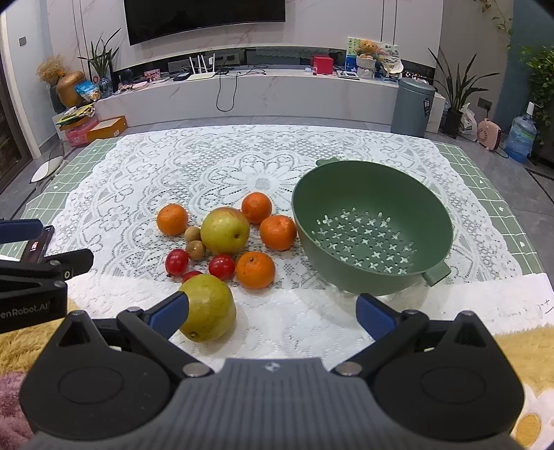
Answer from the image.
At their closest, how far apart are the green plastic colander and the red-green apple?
5 cm
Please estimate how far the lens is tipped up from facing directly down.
45°
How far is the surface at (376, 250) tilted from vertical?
89°
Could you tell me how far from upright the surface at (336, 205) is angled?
22°
